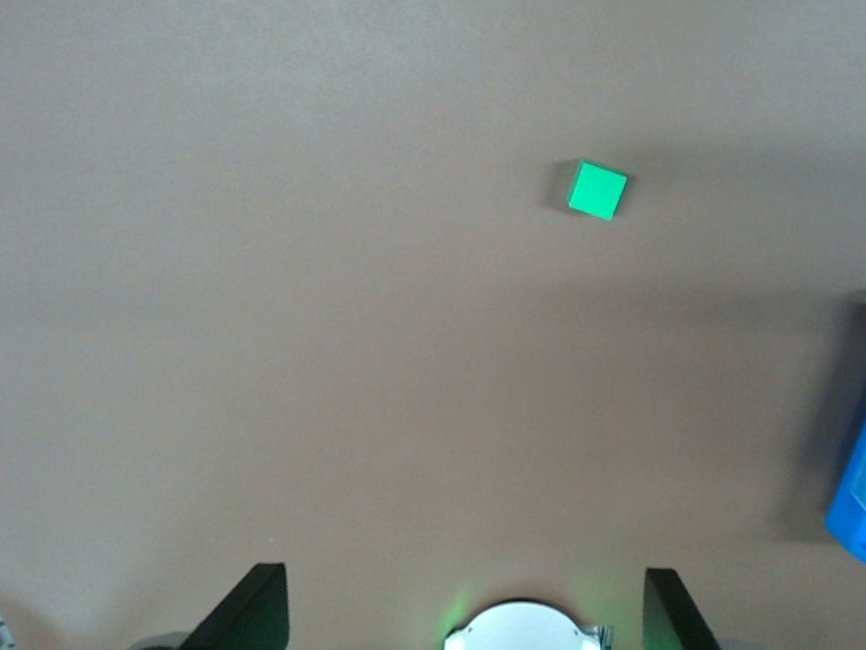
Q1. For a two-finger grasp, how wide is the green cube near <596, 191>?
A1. About 0.038 m.

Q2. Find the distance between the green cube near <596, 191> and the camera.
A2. About 0.469 m.

